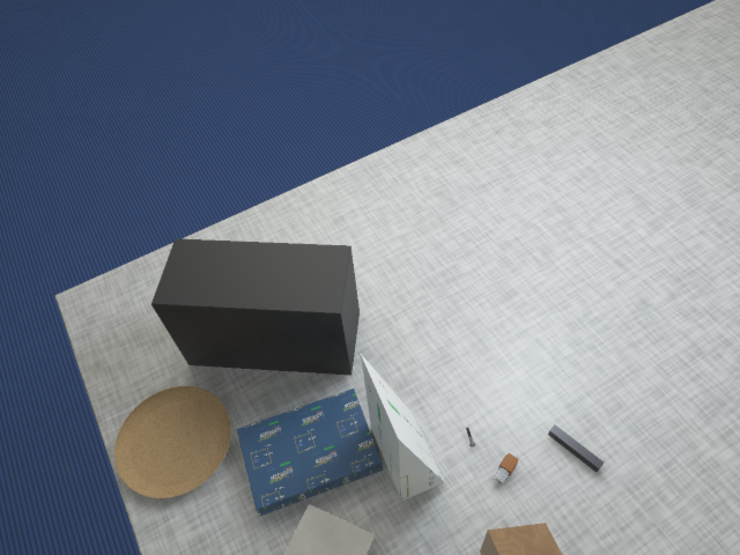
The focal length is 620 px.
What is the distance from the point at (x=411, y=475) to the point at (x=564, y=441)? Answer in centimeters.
20.3

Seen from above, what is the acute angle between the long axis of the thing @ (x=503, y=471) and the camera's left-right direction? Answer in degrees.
53

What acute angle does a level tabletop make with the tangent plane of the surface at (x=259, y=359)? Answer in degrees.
90

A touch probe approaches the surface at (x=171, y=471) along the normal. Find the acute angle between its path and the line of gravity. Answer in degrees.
0

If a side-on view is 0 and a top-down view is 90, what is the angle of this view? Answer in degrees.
54

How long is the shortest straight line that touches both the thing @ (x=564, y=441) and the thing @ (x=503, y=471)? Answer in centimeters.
5.4

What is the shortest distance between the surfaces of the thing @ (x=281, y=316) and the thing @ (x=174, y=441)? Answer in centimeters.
3.5

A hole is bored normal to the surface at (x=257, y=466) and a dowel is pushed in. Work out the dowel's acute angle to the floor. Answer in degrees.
90

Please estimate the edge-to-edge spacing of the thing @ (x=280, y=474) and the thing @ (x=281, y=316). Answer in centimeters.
3.1

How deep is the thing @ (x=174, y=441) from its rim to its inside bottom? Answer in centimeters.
0.9

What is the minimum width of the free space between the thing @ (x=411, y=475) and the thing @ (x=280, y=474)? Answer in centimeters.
0.5

